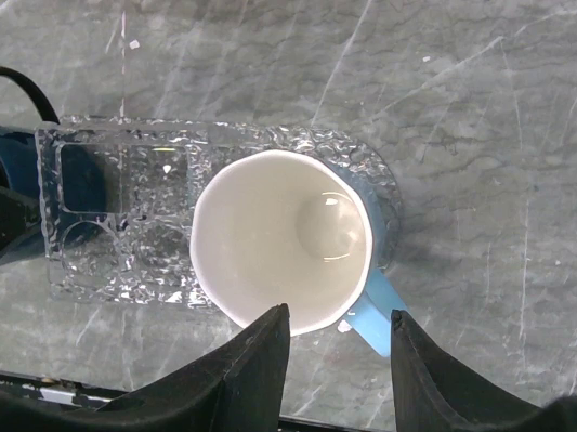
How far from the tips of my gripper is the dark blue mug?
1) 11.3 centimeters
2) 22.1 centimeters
2
